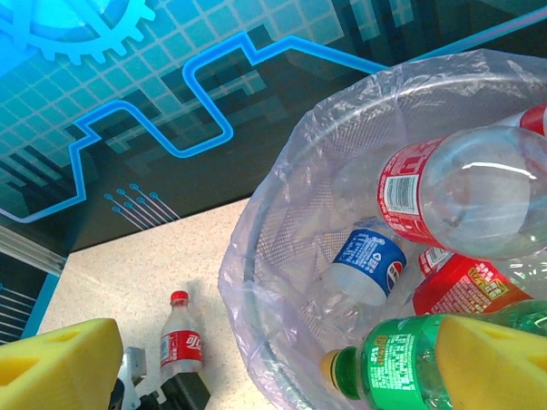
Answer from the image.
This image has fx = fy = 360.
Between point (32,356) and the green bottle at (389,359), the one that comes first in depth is point (32,356).
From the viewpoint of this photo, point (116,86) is 53.6 cm away.
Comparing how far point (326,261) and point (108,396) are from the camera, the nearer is point (108,396).
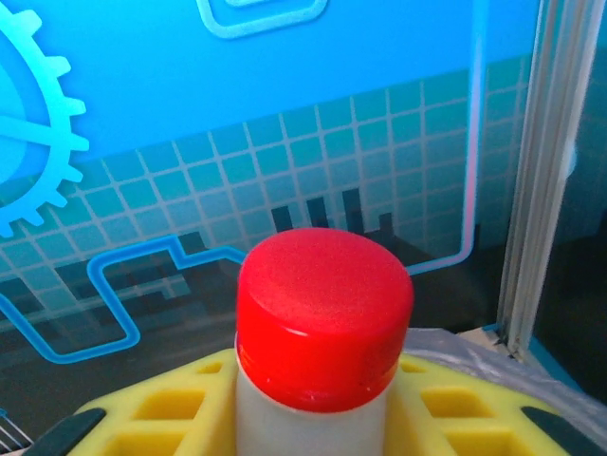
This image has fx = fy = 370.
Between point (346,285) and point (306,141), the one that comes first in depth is point (346,285).
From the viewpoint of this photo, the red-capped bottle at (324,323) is 5.6 cm away.
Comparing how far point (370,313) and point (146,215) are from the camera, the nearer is point (370,313).
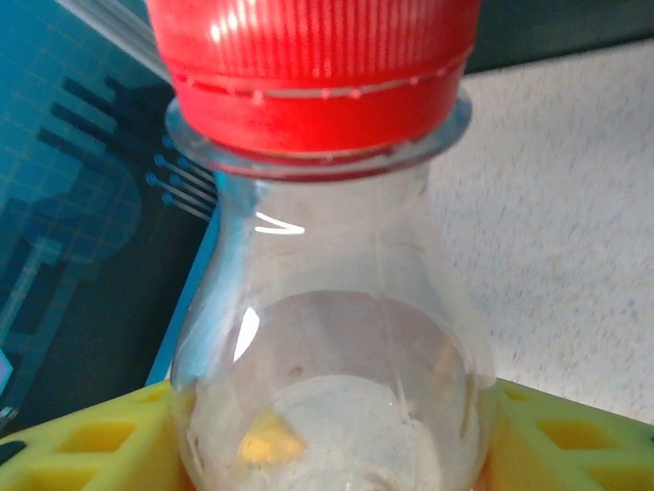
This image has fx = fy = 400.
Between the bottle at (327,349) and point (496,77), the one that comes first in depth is the bottle at (327,349).
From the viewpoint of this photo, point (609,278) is 32.7 cm away.
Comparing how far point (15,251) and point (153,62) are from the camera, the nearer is point (15,251).
